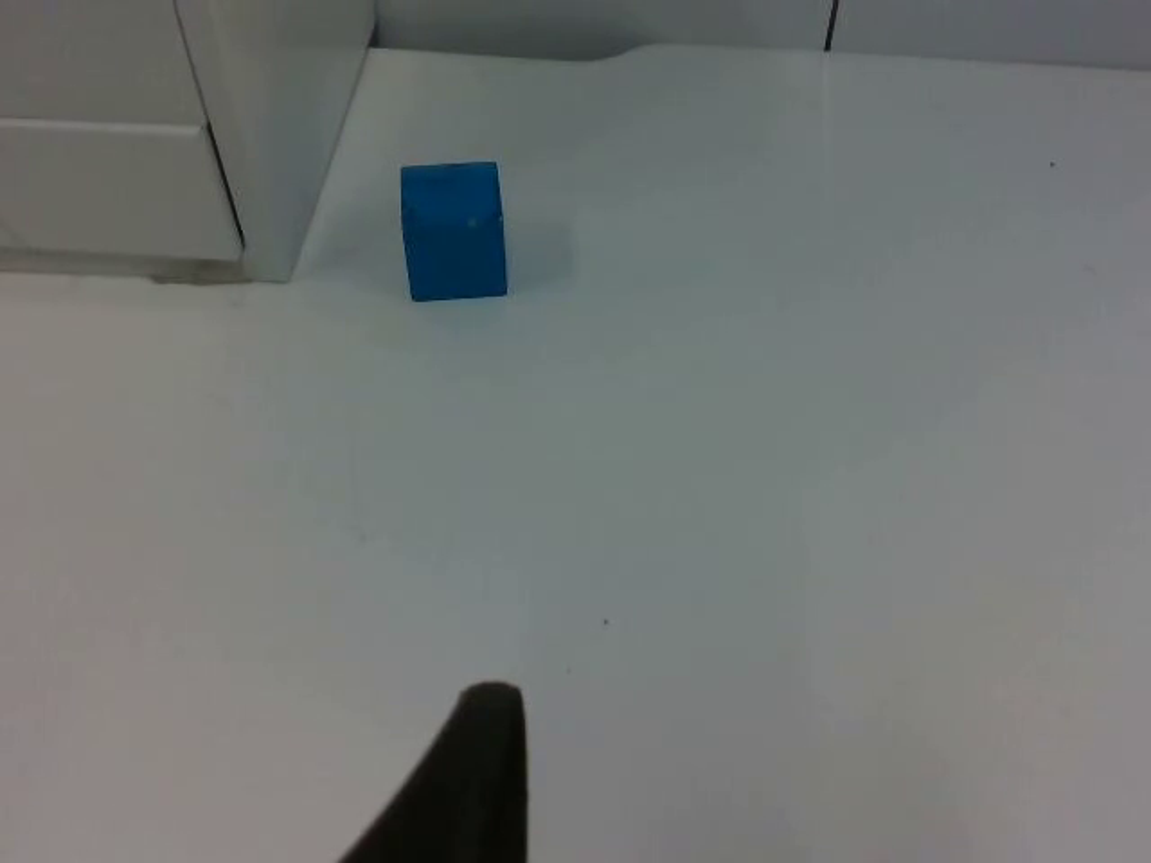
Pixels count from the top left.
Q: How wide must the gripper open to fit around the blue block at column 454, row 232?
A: 4.7cm
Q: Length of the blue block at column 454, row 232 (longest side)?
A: 6.6cm
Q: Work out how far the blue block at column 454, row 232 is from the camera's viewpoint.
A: 52.8cm
